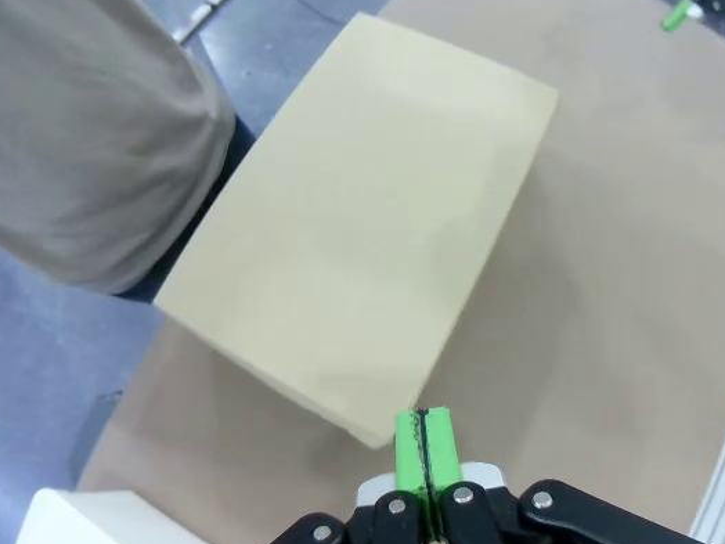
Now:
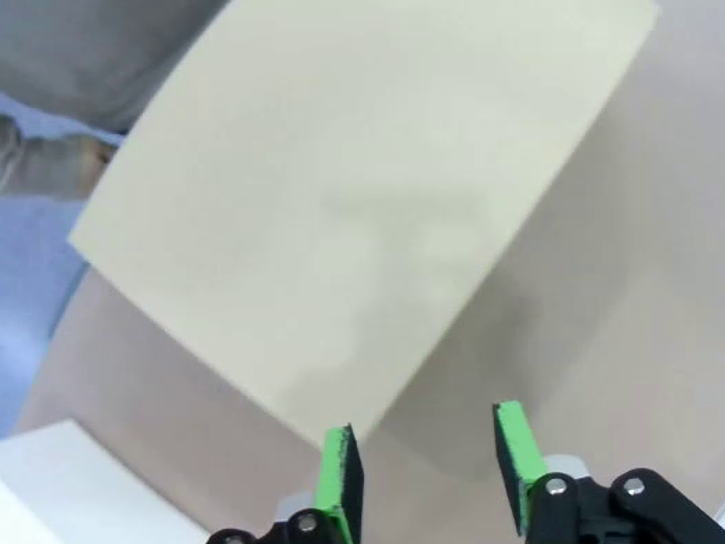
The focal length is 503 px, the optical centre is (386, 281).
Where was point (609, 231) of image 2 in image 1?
[559, 269]
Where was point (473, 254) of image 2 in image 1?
[459, 274]
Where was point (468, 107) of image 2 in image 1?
[438, 181]
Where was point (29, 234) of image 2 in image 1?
[30, 384]
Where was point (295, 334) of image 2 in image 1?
[341, 347]
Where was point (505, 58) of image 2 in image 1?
[458, 146]
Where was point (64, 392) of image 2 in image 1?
[120, 466]
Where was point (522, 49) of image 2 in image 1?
[468, 138]
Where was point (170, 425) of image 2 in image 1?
[224, 481]
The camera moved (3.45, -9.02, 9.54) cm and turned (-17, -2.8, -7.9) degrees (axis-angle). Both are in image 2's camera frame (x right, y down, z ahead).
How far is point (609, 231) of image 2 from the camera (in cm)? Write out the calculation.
Same point in image 1: (559, 269)
Lens distortion: too large to triangulate
Depth ≈ 37.1 cm
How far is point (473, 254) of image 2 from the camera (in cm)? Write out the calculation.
Same point in image 1: (459, 274)
Lens distortion: small
Corrected for the turn = (459, 274) rotated by (17, 2.8, 7.9) degrees = (499, 132)
Parallax in y = 132 − 254 = -122 px
Pixels from centre = 132 − 281 = -149 px
Depth = (focal length × move down − pixels from centre × move ahead) / parallax = (503 × (-9.02) − (-149) × 9.54) / (-122) = (-4537.06 − (-1421.46)) / (-122) = -3115.6 / (-122) = 25.5 cm
